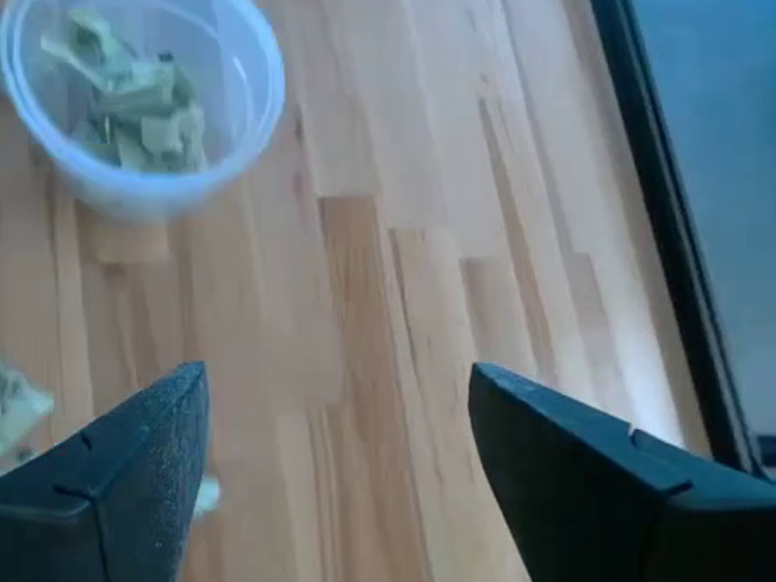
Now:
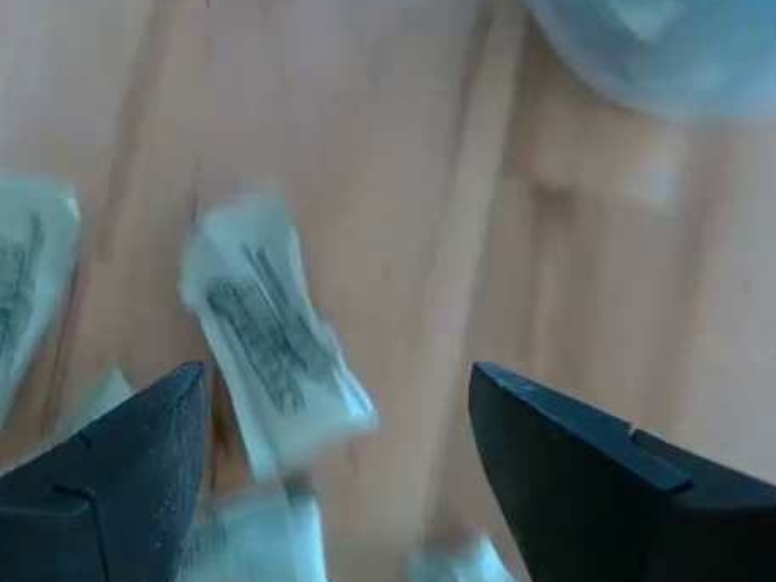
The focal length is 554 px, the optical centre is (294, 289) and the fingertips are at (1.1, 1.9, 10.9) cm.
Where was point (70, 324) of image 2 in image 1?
out of view
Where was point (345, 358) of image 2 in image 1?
[28, 382]
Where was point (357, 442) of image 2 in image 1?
[48, 421]
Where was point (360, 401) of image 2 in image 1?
[42, 401]
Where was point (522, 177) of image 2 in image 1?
[93, 262]
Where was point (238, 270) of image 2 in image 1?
out of view
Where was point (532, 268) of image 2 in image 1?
[112, 308]
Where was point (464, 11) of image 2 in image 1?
[37, 190]
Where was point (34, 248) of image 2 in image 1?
out of view
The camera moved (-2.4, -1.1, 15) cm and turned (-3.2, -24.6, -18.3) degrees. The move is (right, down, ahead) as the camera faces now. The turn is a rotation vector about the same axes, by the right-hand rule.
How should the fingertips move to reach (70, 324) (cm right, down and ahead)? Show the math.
In image 1: out of view, so can't triangulate
Depth ≈ 13.4 cm
Right of the camera = (x - centre x) * depth / focal length = (70 - 294) * 13.4 / 554 = -5.4 cm
Down from the camera = (y - centre y) * depth / focal length = (324 - 289) * 13.4 / 554 = 0.8 cm
Offset = (right, down, depth) - fingertips = (-5.4, 0.8, 13.4) - (1.1, 1.9, 10.9) = (-6.5, -1.1, 2.5) cm
Between the fingers? no
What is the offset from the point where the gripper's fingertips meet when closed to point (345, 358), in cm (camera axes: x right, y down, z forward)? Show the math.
In image 1: (28, 382)
Lens distortion: small
Corrected for the turn = (28, 382) rotated by (3.2, 24.6, 18.3) degrees = (272, 300)
Disparity in x = 272 - 345 = -73 px
Pixels from centre = 272 - 294 = -22 px
Depth = (focal length * move right - pixels from centre * move ahead) / disparity = (554 * (-2.4) - (-22) * 15) / (-73) = (-1329.6 - (-330)) / (-73) = -999.6 / (-73) = 13.7 cm
Right of the camera = (x - centre x) * depth / focal length = (345 - 294) * 13.7 / 554 = 1.3 cm
Down from the camera = (y - centre y) * depth / focal length = (358 - 289) * 13.7 / 554 = 1.7 cm
Offset = (right, down, depth) - fingertips = (1.3, 1.7, 13.7) - (1.1, 1.9, 10.9) = (0.2, -0.2, 2.8) cm
Between the fingers? no
